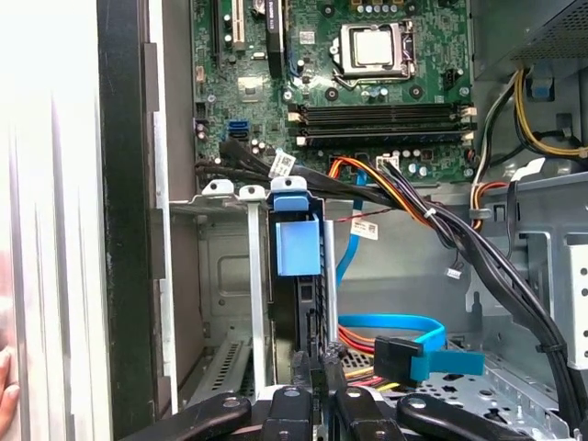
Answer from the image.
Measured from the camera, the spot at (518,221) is 264 mm away.
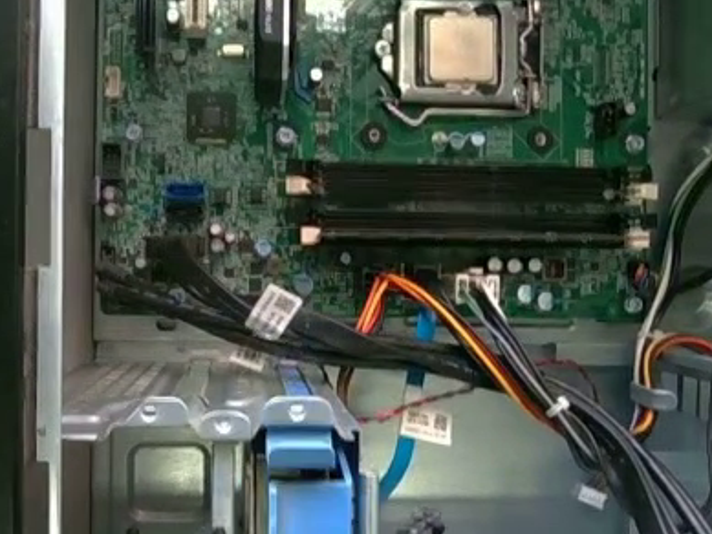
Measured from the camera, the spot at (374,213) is 314 mm away.
